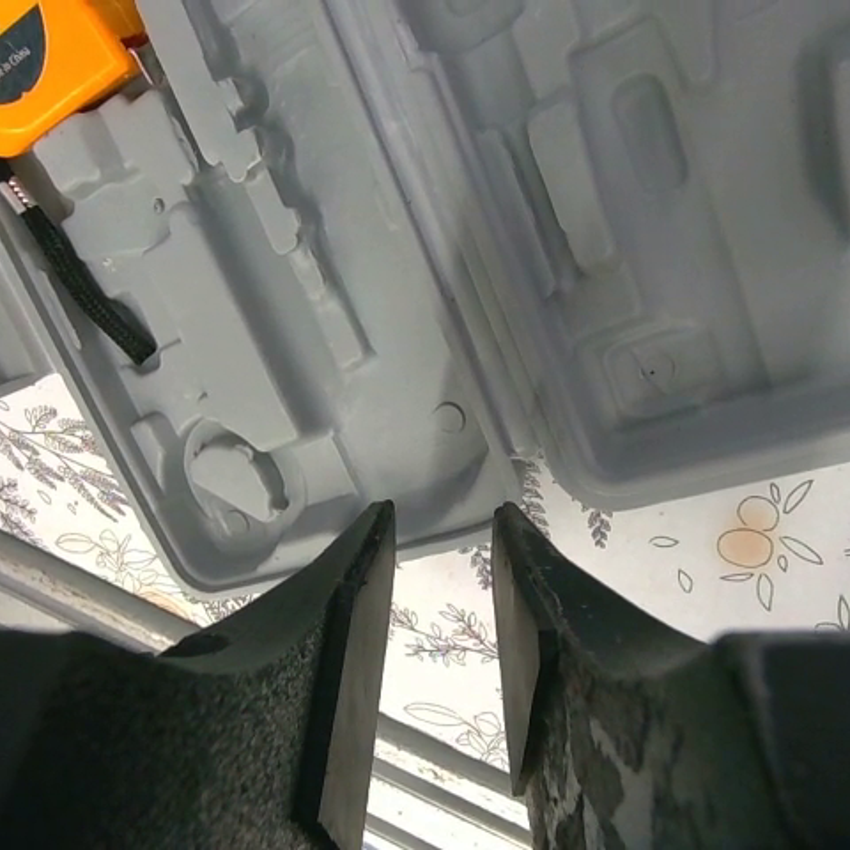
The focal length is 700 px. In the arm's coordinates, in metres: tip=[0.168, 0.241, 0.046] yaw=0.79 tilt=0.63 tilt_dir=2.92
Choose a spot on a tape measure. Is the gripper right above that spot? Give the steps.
Tape measure: pixel (4, 69)
Where the gripper would land: (484, 470)
Offset right in the picture ≈ -0.118 m
Offset up in the picture ≈ 0.095 m
Picture right, in the arm's axes = (cos(yaw), sin(yaw)) = (cos(0.79), sin(0.79)) = (0.704, 0.710)
Picture up, in the arm's axes = (-sin(yaw), cos(yaw)) = (-0.710, 0.704)
Move = offset right × picture right + offset up × picture up = -0.118 × (0.704, 0.710) + 0.095 × (-0.710, 0.704) = (-0.151, -0.017) m
Target = tip + move = (0.168, 0.241) + (-0.151, -0.017) = (0.017, 0.224) m
Length of the move = √((-0.151)² + (-0.017)²) = 0.152 m
Lined up (within 0.02 m)? 0.152 ≥ 0.02, so no
